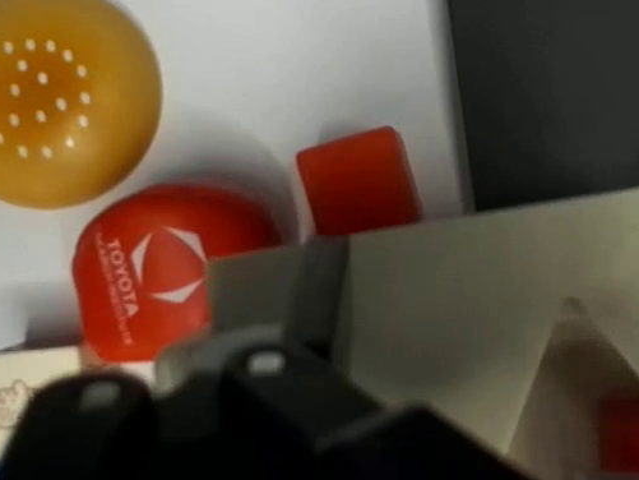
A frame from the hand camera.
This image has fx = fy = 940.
- Work out how far the point at column 311, row 3 is from the camera's viewpoint.
- ~11.5 in.
- which one closer to camera, the point at column 274, row 383 or the point at column 523, row 187?
- The point at column 274, row 383.
- depth of the point at column 244, row 157
- ~11.7 in.
- Which of the point at column 202, row 390 and the point at column 52, row 342 is the camera farther from?
- The point at column 52, row 342.
- In this picture, how far from the camera is the point at column 288, row 93?
- ~11.6 in.
